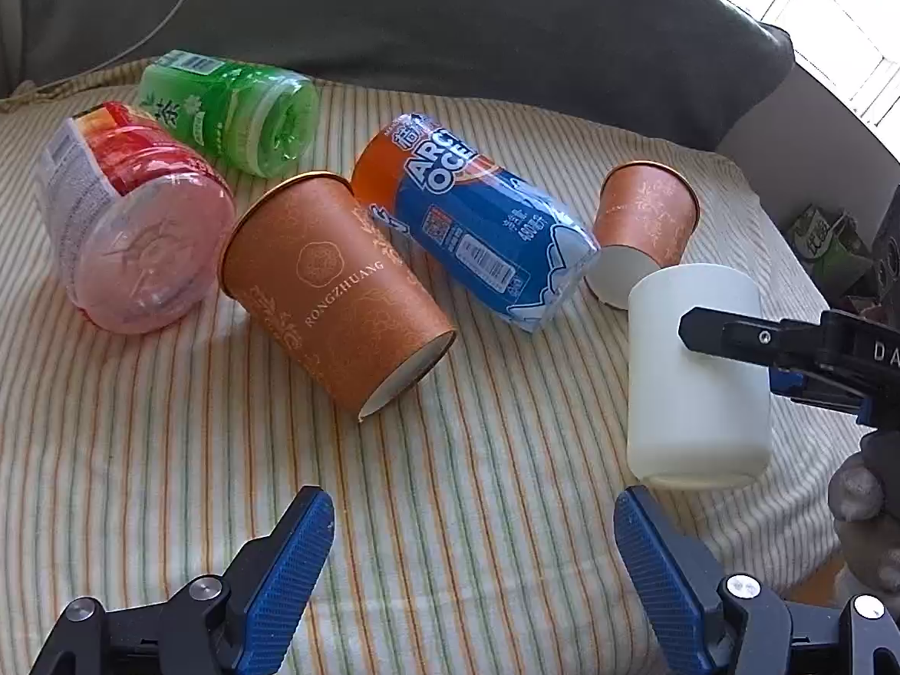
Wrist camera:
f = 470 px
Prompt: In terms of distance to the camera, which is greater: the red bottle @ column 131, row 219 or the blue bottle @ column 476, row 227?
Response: blue bottle

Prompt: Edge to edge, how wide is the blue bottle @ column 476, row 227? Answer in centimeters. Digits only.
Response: 5.6

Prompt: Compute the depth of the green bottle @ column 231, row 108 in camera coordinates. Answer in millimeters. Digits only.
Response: 203

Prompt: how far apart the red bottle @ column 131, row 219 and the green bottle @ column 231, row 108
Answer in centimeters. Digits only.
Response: 11.2

